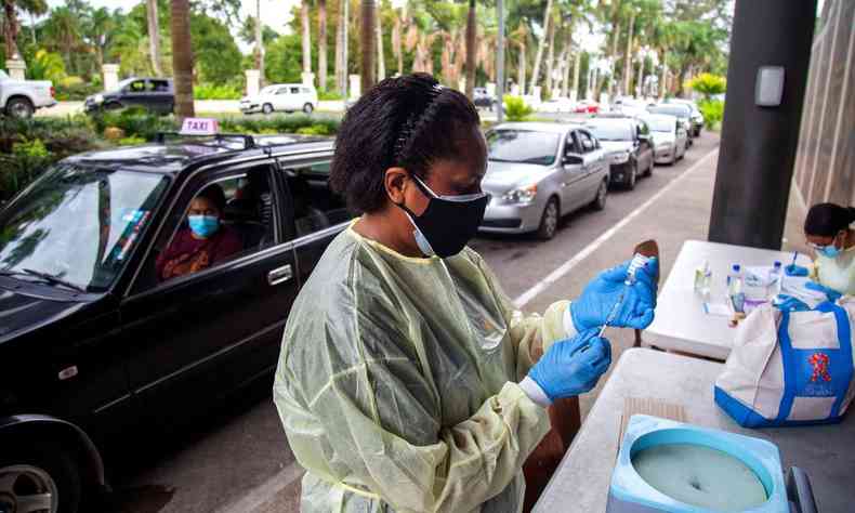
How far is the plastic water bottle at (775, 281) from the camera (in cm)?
363.0
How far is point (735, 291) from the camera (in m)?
3.596
